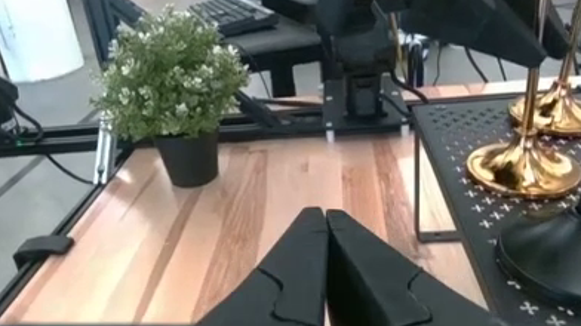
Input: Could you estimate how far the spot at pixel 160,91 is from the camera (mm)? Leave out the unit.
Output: 539
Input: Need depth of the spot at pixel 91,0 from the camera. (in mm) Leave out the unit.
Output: 657
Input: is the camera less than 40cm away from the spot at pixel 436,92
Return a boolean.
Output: false
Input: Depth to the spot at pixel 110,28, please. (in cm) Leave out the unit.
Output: 66.2
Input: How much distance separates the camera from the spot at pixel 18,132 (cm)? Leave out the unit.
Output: 80.3
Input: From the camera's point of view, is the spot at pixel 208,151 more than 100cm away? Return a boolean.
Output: false
